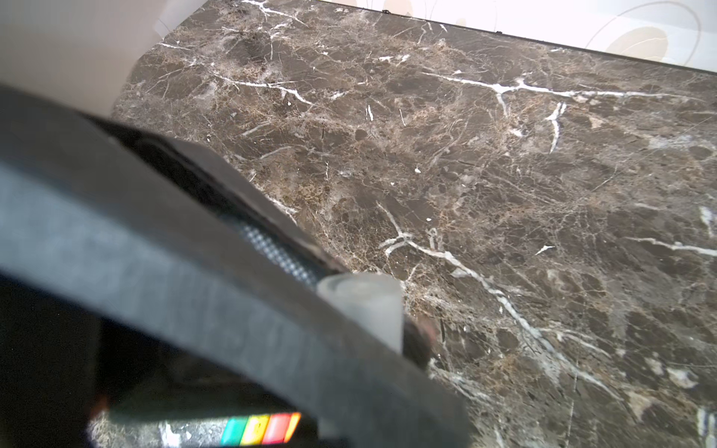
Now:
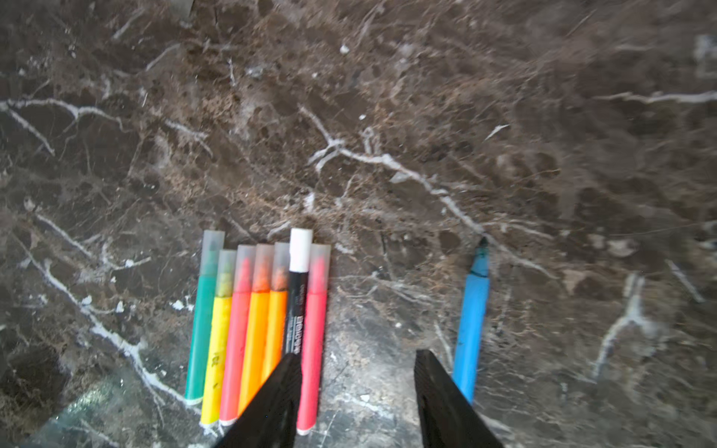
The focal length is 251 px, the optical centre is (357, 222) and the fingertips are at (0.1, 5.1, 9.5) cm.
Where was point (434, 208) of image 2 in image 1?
[492, 306]
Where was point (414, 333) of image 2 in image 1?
[473, 437]
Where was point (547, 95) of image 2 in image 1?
[584, 229]
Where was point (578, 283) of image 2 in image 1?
[645, 410]
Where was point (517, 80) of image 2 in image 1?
[558, 214]
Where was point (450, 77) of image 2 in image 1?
[502, 203]
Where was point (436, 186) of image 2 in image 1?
[493, 286]
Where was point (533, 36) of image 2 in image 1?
[567, 186]
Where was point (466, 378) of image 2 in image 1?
out of view
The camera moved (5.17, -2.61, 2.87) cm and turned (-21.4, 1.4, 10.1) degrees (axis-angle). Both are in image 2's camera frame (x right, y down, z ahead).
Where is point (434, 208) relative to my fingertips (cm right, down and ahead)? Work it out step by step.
Match in image 1: (492, 306)
Lens distortion: small
Without the rotation = (492, 306) rotated by (21.4, -1.4, -10.1) degrees = (484, 186)
Disparity in x = 484 - 434 = 50 px
Pixels from centre = 484 - 357 = 127 px
Depth = (focal length * move right - pixels from centre * move ahead) / disparity = (251 * 5.17 - 127 * 2.87) / 50 = (1297.67 - 364.49) / 50 = 933.18 / 50 = 18.7 cm
Right of the camera = (x - centre x) * depth / focal length = (434 - 357) * 18.7 / 251 = 5.7 cm
Down from the camera = (y - centre y) * depth / focal length = (208 - 222) * 18.7 / 251 = -1.0 cm
Offset = (right, down, depth) - fingertips = (5.7, -1.0, 18.7) - (0.1, 5.1, 9.5) = (5.6, -6.1, 9.2) cm
Is that point where the fingertips would close? no
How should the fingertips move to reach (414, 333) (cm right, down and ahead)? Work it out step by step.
Match in image 1: (473, 437)
Lens distortion: small
Without the rotation = (473, 437) rotated by (21.4, -1.4, -10.1) degrees = (467, 291)
Disparity in x = 467 - 414 = 53 px
Pixels from centre = 467 - 357 = 110 px
Depth = (focal length * move right - pixels from centre * move ahead) / disparity = (251 * 5.17 - 110 * 2.87) / 53 = (1297.67 - 315.7) / 53 = 981.97 / 53 = 18.5 cm
Right of the camera ≈ 4.3 cm
Down from the camera ≈ 7.6 cm
Offset = (right, down, depth) - fingertips = (4.3, 7.6, 18.5) - (0.1, 5.1, 9.5) = (4.2, 2.5, 9.0) cm
Is that point where the fingertips would close? no
